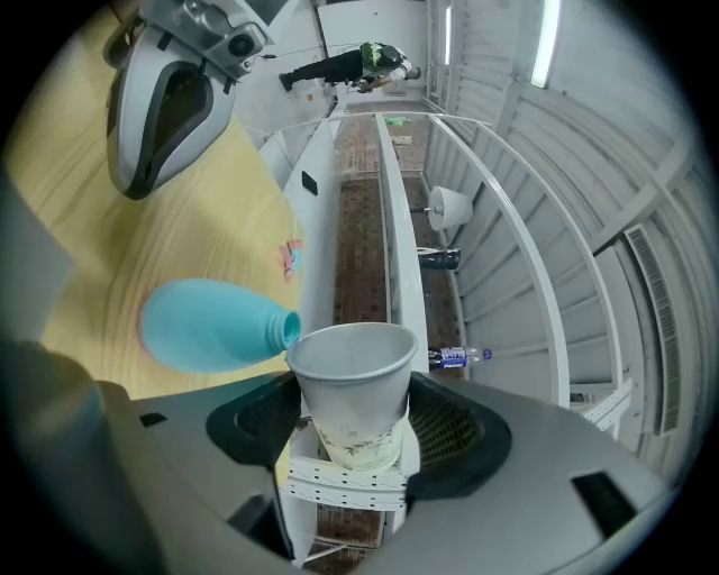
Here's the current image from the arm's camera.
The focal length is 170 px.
Operator: Give a pixel on a white paper cup, and its distance along the optical axis in inches.
Robot: [349, 388], 2 in
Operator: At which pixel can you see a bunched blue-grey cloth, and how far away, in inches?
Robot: Not in view
Operator: Which is closer: the surface at [281, 263], the surface at [470, 258]?
Robot: The surface at [281, 263]
